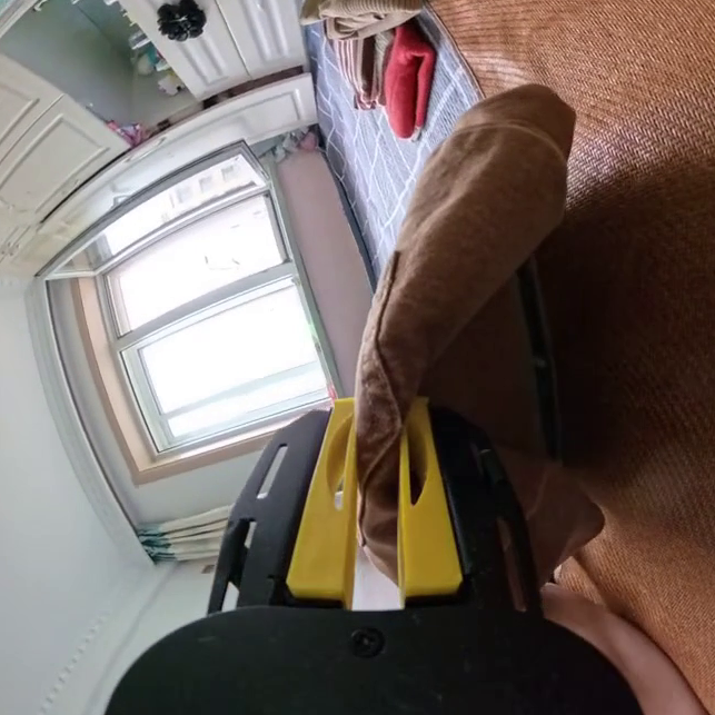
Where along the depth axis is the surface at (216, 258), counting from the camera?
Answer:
94 in
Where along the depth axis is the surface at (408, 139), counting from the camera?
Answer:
27 in
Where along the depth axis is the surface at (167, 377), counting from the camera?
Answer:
101 in
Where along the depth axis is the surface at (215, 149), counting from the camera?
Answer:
63 in
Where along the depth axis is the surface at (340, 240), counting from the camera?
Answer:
86 in
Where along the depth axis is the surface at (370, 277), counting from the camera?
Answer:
84 in
